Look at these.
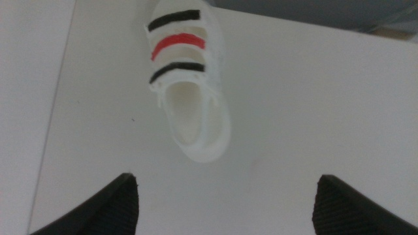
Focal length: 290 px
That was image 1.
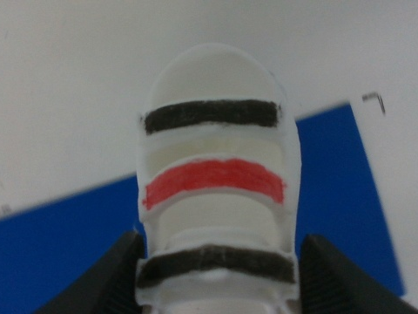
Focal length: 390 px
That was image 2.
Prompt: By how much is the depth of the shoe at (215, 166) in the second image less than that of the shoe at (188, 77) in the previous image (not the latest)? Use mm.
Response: 90 mm.

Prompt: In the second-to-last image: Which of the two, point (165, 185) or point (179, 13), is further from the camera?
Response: Point (165, 185).

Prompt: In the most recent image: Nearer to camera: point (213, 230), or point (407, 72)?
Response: Point (213, 230).

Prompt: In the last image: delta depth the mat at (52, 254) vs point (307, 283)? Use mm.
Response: 88 mm.

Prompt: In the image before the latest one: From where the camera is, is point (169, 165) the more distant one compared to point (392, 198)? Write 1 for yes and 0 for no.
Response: 1

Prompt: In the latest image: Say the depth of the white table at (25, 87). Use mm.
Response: 194 mm.

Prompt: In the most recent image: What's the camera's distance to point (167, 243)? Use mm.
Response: 104 mm.

